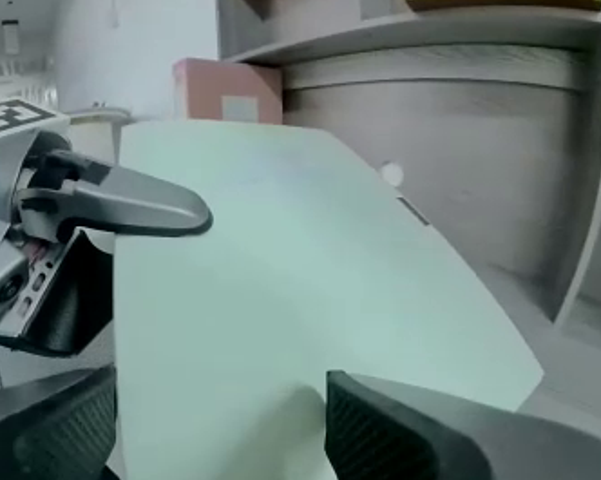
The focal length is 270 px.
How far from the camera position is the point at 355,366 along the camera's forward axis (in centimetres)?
11.4

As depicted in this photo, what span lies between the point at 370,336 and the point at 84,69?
2512 mm

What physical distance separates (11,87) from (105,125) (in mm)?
4018

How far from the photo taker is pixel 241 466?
7.7 cm

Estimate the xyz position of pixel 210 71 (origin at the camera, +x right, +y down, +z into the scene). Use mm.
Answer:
(-143, -302, 422)

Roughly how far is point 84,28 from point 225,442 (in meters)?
2.551

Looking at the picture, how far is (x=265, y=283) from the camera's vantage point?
0.397ft

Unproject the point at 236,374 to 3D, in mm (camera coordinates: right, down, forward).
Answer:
(-22, 51, 95)

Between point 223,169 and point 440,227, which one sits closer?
point 223,169

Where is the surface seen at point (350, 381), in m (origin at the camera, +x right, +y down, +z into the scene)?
(0.018, 0.047, 0.089)

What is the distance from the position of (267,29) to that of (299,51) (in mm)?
210

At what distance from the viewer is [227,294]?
0.112 metres

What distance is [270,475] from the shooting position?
0.079 meters

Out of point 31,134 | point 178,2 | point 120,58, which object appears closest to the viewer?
point 31,134

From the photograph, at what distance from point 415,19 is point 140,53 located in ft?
3.849

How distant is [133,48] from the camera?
0.945m

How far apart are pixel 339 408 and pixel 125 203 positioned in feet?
0.427

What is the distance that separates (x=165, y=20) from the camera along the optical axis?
2.498 ft

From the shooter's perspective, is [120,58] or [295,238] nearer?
[295,238]

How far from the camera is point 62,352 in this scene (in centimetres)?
11.4

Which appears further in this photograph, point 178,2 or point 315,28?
point 178,2

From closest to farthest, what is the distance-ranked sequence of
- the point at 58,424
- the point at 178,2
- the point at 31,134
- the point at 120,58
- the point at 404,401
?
the point at 58,424 → the point at 404,401 → the point at 31,134 → the point at 178,2 → the point at 120,58

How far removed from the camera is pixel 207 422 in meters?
0.081
